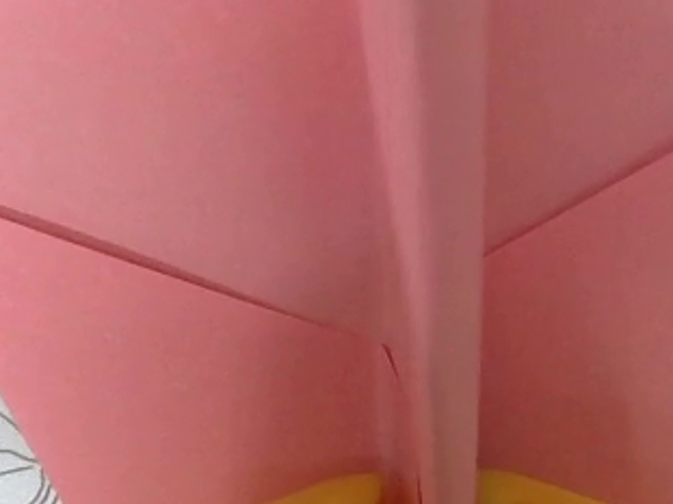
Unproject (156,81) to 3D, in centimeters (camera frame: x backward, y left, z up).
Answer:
(-8.9, 1.9, 1.8)

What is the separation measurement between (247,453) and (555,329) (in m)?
0.036

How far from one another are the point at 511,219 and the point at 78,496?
2.19 inches

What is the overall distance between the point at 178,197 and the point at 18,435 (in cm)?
3.2

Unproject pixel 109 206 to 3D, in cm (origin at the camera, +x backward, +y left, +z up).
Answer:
(-9.0, 2.4, 0.5)

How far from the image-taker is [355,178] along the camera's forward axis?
0.293 ft

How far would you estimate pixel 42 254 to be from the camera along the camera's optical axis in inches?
3.60

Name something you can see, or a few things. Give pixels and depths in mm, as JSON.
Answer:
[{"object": "paper plane", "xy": [148, 83], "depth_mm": 89}]

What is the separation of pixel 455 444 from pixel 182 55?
49 millimetres

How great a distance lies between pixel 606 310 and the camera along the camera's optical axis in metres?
0.089

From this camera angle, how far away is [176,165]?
0.090 m

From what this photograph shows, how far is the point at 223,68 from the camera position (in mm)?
88

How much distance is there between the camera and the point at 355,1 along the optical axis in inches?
3.41

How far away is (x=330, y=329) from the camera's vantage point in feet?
0.300

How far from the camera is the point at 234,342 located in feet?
0.302
